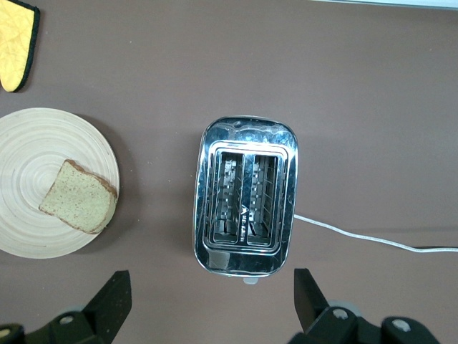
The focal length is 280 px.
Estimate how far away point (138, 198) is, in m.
0.60
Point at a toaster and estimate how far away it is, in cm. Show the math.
Pixel: (247, 165)
Opposite edges: (239, 276), (251, 116)
Apparent size = √((251 - 239)² + (276 - 116)²) = 160 px
True size ≈ 24.6 cm
Distance from the camera = focal length · true size / apparent size = 280 · 24.6 / 160 = 43.0 cm
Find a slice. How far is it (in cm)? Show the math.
Pixel: (80, 198)
Opposite edges: (53, 183), (111, 216)
Apparent size = √((111 - 53)² + (216 - 183)²) = 67 px
True size ≈ 13.7 cm
Distance from the camera = focal length · true size / apparent size = 280 · 13.7 / 67 = 57.3 cm
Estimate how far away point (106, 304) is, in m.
0.12
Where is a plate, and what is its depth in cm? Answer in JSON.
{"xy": [39, 136], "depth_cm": 56.7}
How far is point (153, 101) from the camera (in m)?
0.59
